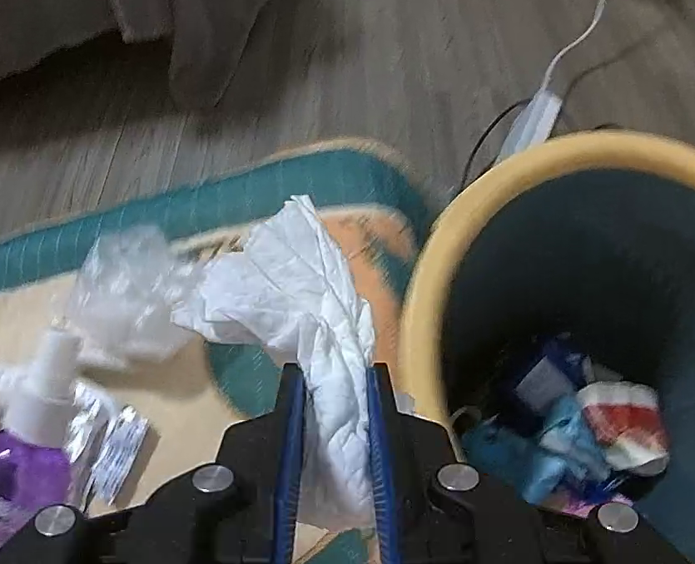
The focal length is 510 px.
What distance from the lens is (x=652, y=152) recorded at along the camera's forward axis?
263mm

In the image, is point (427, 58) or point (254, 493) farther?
point (427, 58)

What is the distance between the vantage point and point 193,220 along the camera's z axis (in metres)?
0.319

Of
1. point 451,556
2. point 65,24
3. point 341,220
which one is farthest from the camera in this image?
point 65,24

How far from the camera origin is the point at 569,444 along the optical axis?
34.7 centimetres

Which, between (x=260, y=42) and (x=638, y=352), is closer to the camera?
(x=638, y=352)

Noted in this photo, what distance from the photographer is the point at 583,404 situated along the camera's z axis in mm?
364

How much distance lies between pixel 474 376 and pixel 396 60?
0.500 meters

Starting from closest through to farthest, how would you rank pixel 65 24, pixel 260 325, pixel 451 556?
pixel 451 556 → pixel 260 325 → pixel 65 24

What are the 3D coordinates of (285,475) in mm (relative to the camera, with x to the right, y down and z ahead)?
(-11, 34, 84)

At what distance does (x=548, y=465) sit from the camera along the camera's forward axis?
35.4 cm

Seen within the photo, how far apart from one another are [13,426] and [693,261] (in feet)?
1.267

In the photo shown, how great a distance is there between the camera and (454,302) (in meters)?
0.274

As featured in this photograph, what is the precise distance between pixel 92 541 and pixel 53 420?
0.085 m

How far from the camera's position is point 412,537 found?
72 millimetres

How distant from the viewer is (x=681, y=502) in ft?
0.949

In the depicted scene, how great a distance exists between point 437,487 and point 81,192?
775mm

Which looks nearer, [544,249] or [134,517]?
[134,517]

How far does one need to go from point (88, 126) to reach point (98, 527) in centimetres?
86.7

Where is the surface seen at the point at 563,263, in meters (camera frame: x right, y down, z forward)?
(0.160, -0.013, 0.354)

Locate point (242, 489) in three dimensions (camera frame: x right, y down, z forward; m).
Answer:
(-0.017, 0.034, 0.078)

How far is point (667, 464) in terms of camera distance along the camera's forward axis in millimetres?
342

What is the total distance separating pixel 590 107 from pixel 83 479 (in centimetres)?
70.1
